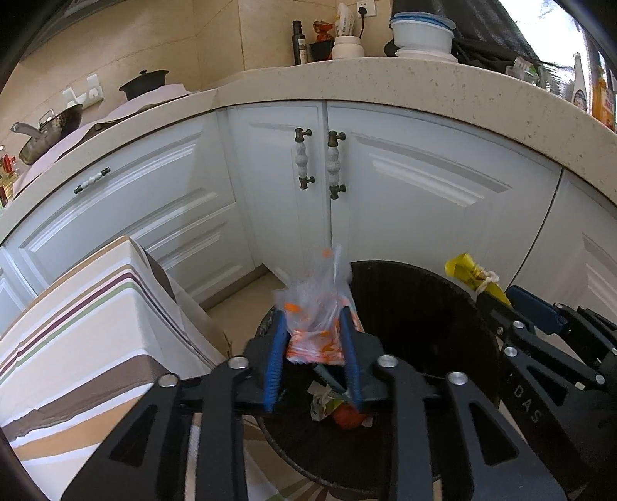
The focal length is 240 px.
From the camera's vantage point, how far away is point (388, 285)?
0.987 ft

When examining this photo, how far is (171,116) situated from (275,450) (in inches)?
27.04

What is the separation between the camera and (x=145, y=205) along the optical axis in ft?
1.750

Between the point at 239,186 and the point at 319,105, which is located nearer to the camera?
the point at 319,105

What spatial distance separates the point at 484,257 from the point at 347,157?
0.821 ft

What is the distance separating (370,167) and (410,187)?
7.0 centimetres

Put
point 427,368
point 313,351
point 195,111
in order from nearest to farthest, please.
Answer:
point 313,351 < point 427,368 < point 195,111

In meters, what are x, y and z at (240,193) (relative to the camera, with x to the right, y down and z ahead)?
(-0.233, -0.215, 0.734)

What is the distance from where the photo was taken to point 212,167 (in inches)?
24.47

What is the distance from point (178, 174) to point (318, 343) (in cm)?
65.5

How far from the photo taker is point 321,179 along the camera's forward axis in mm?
416

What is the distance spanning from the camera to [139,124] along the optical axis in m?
0.397

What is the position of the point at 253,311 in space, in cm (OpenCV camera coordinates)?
(-22.9, 20.7, 89.2)

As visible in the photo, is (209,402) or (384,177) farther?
(384,177)

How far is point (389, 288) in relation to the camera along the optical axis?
302mm

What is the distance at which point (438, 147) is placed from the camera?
227 mm

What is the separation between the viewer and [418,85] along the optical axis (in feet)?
0.577
